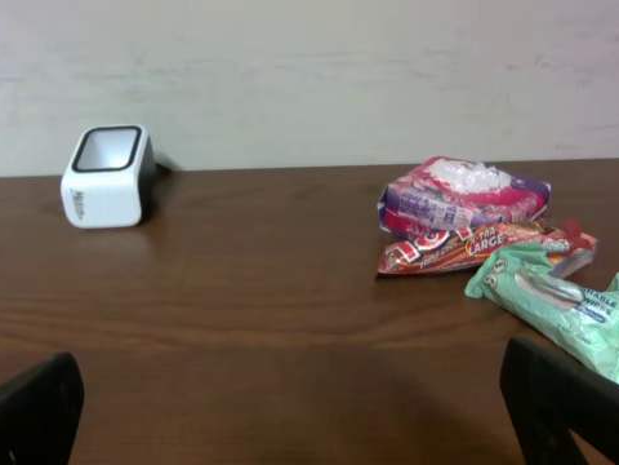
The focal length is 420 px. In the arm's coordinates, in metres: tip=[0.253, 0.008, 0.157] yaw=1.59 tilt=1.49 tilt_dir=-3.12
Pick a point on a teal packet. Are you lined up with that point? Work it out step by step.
Teal packet: pixel (564, 304)
Spot straight below the gripper: below the picture
Error right in the picture ≈ 0.188 m
Error up in the picture ≈ 0.160 m
Picture right, in the arm's axes = (cos(yaw), sin(yaw)) = (cos(1.59), sin(1.59)) = (-0.019, 1.000)
Picture up, in the arm's axes = (-sin(yaw), cos(yaw)) = (-1.000, -0.019)
Move = error right × picture right + error up × picture up = 0.188 × (-0.019, 1.000) + 0.160 × (-1.000, -0.019) = (-0.164, 0.185) m
Goal = tip + move = (0.253, 0.008) + (-0.164, 0.185) = (0.089, 0.193) m
Distance to move = √((-0.164)² + 0.185²) = 0.247 m
Lined up (within 0.02 m)? 0.247 ≥ 0.02, so no
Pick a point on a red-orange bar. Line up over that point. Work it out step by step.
Red-orange bar: pixel (479, 246)
Spot straight below the gripper: below the picture
Error right in the picture ≈ 0.159 m
Error up in the picture ≈ 0.234 m
Picture right, in the arm's axes = (cos(yaw), sin(yaw)) = (cos(1.59), sin(1.59)) = (-0.019, 1.000)
Picture up, in the arm's axes = (-sin(yaw), cos(yaw)) = (-1.000, -0.019)
Move = error right × picture right + error up × picture up = 0.159 × (-0.019, 1.000) + 0.234 × (-1.000, -0.019) = (-0.237, 0.155) m
Goal = tip + move = (0.253, 0.008) + (-0.237, 0.155) = (0.016, 0.163) m
Distance to move = √((-0.237)² + 0.155²) = 0.283 m
Lined up already (within 0.02 m)? 0.283 ≥ 0.02, so no
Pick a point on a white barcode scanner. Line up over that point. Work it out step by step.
White barcode scanner: pixel (107, 175)
Spot straight below the gripper: below the picture
Error right in the picture ≈ -0.198 m
Error up in the picture ≈ 0.364 m
Picture right, in the arm's axes = (cos(yaw), sin(yaw)) = (cos(1.59), sin(1.59)) = (-0.019, 1.000)
Picture up, in the arm's axes = (-sin(yaw), cos(yaw)) = (-1.000, -0.019)
Move = error right × picture right + error up × picture up = -0.198 × (-0.019, 1.000) + 0.364 × (-1.000, -0.019) = (-0.360, -0.205) m
Goal = tip + move = (0.253, 0.008) + (-0.360, -0.205) = (-0.107, -0.197) m
Distance to move = √((-0.360)² + (-0.205)²) = 0.414 m
Lined up already (within 0.02 m)? 0.414 ≥ 0.02, so no
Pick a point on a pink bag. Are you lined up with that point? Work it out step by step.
Pink bag: pixel (464, 194)
Spot straight below the gripper: below the picture
Error right in the picture ≈ 0.162 m
Error up in the picture ≈ 0.285 m
Picture right, in the arm's axes = (cos(yaw), sin(yaw)) = (cos(1.59), sin(1.59)) = (-0.019, 1.000)
Picture up, in the arm's axes = (-sin(yaw), cos(yaw)) = (-1.000, -0.019)
Move = error right × picture right + error up × picture up = 0.162 × (-0.019, 1.000) + 0.285 × (-1.000, -0.019) = (-0.288, 0.157) m
Goal = tip + move = (0.253, 0.008) + (-0.288, 0.157) = (-0.035, 0.165) m
Distance to move = √((-0.288)² + 0.157²) = 0.328 m
Lined up (within 0.02 m)? 0.328 ≥ 0.02, so no
